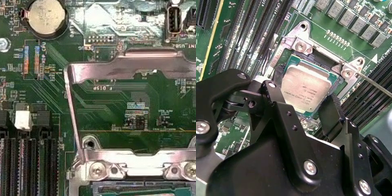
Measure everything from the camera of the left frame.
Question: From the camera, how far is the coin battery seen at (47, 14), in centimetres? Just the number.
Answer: 16.2

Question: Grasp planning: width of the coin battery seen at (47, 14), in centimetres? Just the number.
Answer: 2.3

